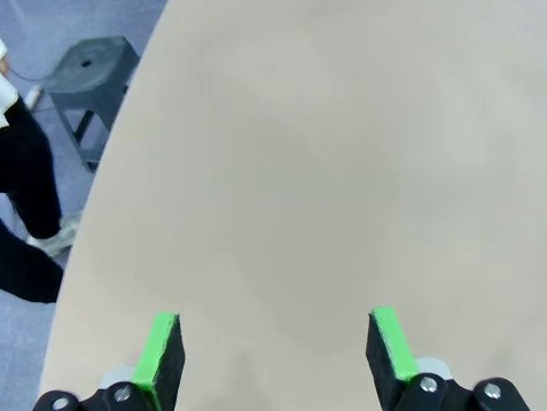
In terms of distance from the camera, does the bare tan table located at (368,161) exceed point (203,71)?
No
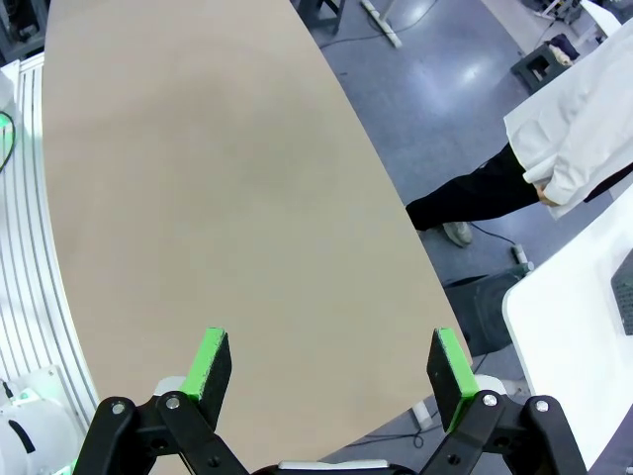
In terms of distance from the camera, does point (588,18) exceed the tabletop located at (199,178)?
Yes
